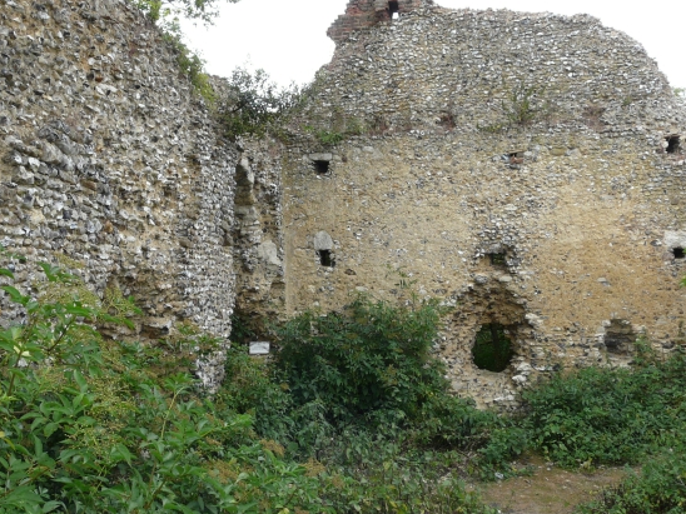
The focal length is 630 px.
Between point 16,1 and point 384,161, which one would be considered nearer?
point 16,1

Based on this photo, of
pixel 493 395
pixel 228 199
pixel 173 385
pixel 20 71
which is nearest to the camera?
pixel 173 385

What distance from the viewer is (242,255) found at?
838 cm

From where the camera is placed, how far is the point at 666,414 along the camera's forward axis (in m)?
7.90

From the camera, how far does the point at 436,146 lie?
9927 mm

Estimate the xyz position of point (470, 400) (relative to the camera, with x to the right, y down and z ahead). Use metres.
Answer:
(1.71, 1.95, 8.82)

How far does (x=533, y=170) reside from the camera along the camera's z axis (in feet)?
32.0

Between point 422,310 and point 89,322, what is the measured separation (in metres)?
5.47

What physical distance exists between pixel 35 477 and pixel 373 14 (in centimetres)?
986

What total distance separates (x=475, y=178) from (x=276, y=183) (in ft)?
10.1

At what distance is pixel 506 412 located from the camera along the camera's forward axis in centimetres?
912

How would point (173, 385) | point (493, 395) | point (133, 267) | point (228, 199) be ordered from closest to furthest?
1. point (173, 385)
2. point (133, 267)
3. point (228, 199)
4. point (493, 395)

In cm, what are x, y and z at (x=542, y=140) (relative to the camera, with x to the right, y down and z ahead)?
(305, -179, 982)

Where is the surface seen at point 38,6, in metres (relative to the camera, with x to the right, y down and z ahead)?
(-2.16, -1.77, 4.26)

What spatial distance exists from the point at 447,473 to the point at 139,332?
3.75 m

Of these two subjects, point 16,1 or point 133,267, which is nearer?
point 16,1

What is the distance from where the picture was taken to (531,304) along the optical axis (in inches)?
375

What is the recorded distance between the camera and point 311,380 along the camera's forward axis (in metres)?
7.93

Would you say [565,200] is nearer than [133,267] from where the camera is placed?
No

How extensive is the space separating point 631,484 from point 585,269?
408 cm

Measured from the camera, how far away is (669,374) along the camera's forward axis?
869cm

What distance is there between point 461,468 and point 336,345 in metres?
2.11

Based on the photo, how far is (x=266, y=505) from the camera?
3745 millimetres
